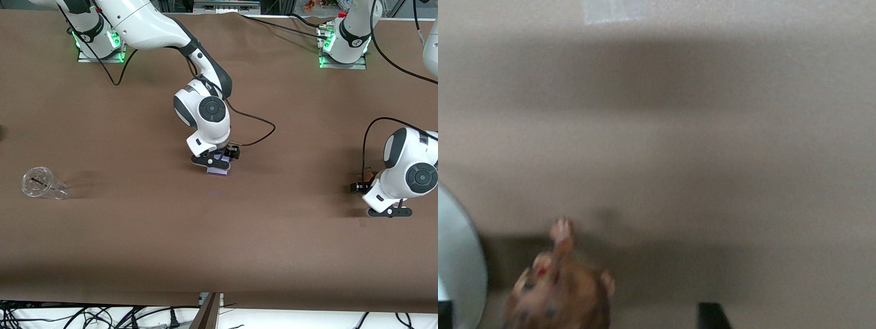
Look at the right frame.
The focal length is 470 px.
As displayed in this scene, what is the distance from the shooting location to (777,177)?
198 millimetres

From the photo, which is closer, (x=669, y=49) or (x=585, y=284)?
(x=585, y=284)

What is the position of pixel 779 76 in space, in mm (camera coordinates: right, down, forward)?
(46, -34, 185)

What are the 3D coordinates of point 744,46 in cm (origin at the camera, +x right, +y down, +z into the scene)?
(3.3, -4.5, 18.2)

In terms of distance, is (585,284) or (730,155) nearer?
(585,284)

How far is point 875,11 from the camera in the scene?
0.581 ft

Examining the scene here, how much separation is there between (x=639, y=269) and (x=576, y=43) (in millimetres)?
103

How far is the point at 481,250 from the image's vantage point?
0.208 m

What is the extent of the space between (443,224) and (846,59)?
0.171 metres

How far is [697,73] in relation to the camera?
18.5 centimetres

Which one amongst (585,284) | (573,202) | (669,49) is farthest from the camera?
(573,202)

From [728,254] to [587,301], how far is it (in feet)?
0.257

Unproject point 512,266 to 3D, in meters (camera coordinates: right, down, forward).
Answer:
(-0.067, 0.047, 0.214)

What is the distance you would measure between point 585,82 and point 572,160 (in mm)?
34

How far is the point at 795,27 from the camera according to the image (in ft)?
0.588

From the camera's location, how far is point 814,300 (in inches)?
8.52

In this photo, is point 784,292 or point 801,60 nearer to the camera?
point 801,60

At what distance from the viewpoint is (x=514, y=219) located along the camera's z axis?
0.207m

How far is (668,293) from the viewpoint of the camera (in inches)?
8.54

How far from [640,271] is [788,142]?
0.085 m

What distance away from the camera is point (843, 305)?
0.217 meters

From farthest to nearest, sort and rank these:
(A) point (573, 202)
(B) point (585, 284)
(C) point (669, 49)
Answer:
(A) point (573, 202), (C) point (669, 49), (B) point (585, 284)

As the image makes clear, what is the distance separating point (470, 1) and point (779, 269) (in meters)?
0.170
